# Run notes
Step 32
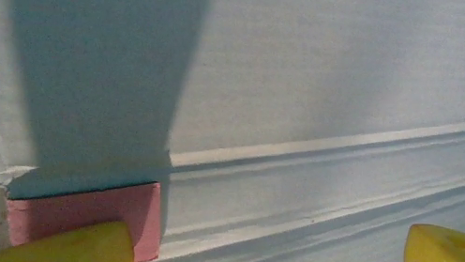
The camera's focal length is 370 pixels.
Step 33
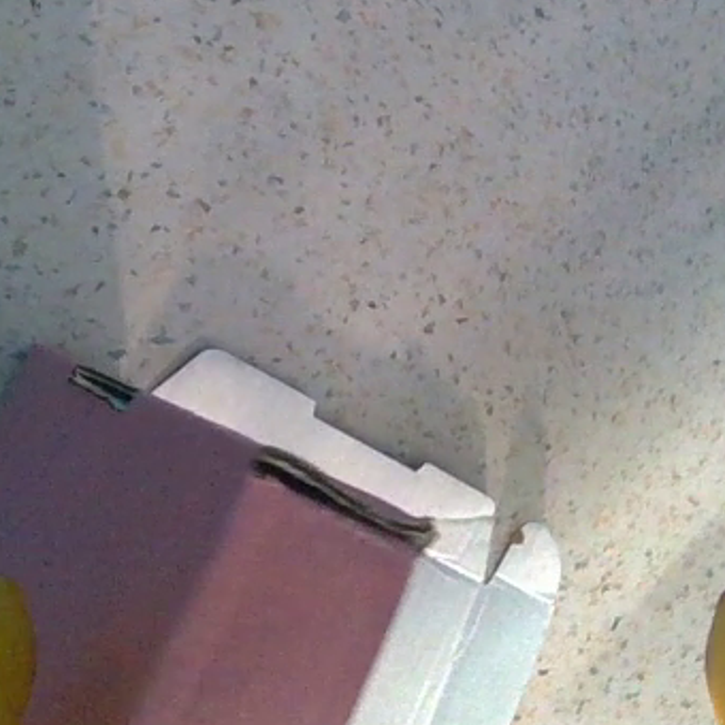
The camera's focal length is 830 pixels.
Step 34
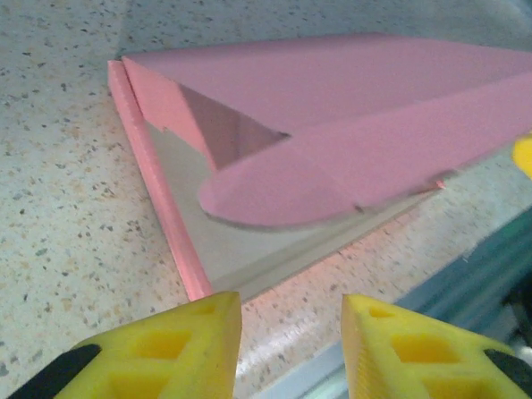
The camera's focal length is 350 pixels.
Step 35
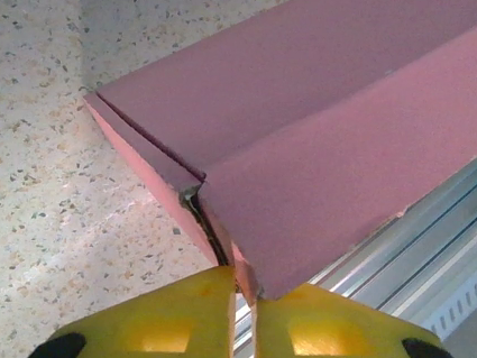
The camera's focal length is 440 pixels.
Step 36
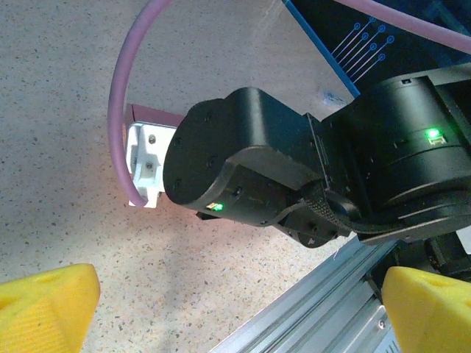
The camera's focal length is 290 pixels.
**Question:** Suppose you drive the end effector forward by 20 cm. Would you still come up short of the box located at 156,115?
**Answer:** yes

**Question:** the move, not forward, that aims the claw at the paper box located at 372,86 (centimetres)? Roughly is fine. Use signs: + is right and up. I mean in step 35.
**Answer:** [3, 4]

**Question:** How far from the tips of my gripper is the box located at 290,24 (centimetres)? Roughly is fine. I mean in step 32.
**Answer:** 6

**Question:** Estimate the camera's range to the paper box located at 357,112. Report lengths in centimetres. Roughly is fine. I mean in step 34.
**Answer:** 9

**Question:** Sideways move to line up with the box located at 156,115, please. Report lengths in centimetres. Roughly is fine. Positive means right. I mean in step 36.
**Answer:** -11

